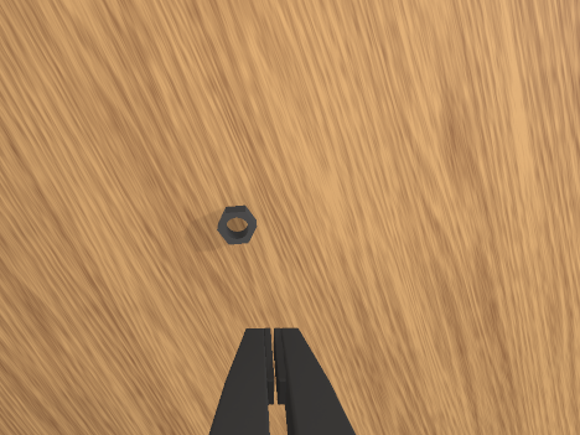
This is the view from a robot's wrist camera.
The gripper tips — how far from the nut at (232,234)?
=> 10.7 cm
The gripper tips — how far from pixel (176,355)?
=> 15.8 cm
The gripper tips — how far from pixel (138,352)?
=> 16.6 cm
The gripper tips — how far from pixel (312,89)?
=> 13.4 cm
